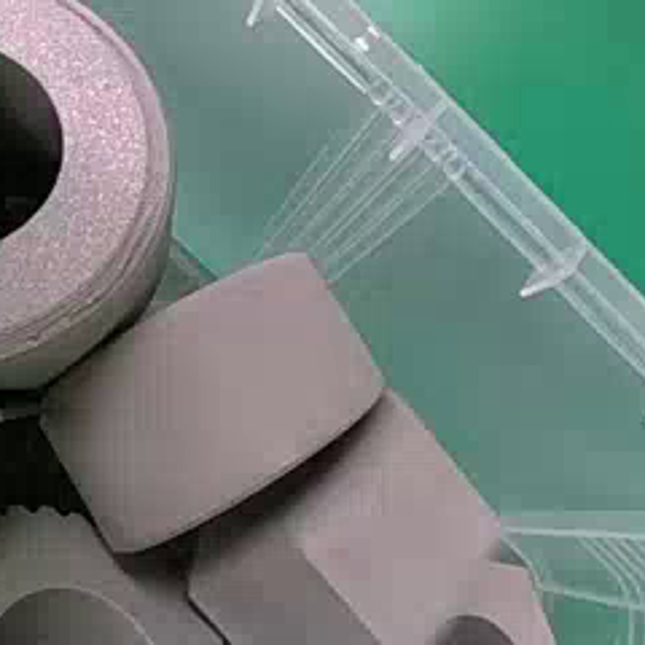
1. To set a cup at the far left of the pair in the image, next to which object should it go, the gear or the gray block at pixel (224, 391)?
the gear
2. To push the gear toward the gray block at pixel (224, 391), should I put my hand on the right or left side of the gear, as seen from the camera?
left
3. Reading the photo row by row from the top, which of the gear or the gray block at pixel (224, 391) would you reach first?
the gray block
